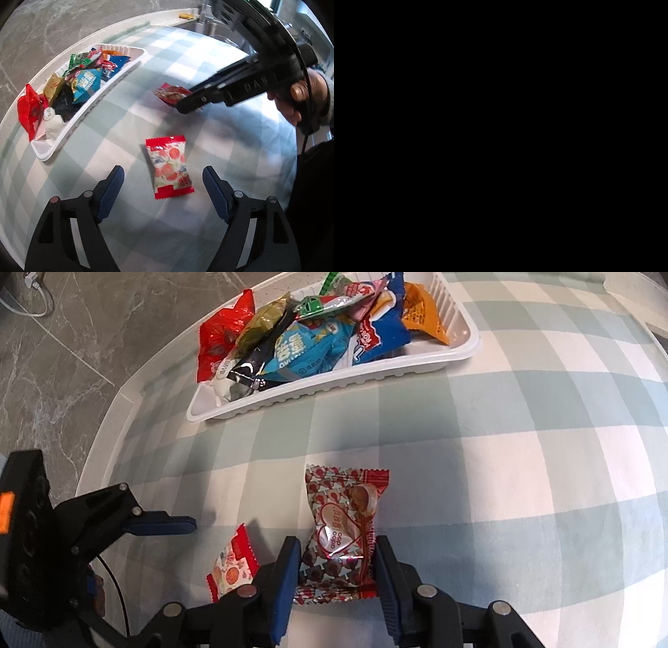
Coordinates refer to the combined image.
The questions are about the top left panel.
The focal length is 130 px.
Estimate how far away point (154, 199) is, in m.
0.132
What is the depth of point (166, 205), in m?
0.129
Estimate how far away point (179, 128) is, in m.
0.175
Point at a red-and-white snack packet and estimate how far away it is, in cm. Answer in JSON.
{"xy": [169, 167], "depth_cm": 13.7}
